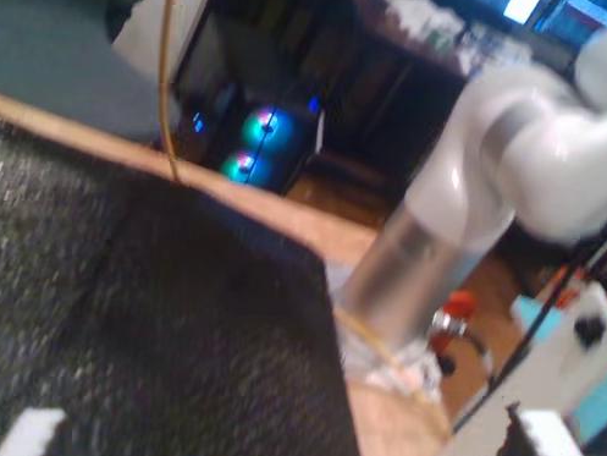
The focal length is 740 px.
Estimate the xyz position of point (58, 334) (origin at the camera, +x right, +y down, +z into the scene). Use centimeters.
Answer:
(-15.8, 6.9, 48.5)

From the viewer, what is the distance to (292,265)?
2.209ft

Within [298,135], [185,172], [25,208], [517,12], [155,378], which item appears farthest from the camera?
[517,12]

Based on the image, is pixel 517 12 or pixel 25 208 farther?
pixel 517 12

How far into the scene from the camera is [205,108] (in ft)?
6.572

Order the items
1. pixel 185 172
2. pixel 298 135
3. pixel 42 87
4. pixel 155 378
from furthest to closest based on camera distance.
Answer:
pixel 298 135
pixel 42 87
pixel 185 172
pixel 155 378

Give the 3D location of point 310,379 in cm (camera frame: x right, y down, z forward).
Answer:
(0.6, 11.5, 56.5)

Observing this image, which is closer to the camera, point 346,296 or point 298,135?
point 346,296

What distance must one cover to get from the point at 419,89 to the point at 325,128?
0.351 m

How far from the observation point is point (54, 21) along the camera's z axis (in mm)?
1556

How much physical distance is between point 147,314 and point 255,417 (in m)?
0.108

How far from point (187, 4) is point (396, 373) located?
1.779m

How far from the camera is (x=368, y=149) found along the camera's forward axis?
275.1cm

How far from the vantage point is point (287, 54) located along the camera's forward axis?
203.1 centimetres

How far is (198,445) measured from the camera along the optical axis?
46.7 cm

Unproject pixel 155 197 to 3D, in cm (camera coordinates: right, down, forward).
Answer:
(-12.9, -2.7, 65.3)

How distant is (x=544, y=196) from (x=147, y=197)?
32.8 centimetres

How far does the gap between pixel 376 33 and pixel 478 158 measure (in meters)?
1.217

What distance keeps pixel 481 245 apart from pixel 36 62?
1.034 metres

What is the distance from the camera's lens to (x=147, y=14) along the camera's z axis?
2.230 meters

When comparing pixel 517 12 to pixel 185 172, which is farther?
pixel 517 12

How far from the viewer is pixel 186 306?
56.4 centimetres

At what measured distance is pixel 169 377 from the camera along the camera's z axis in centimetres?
50.1
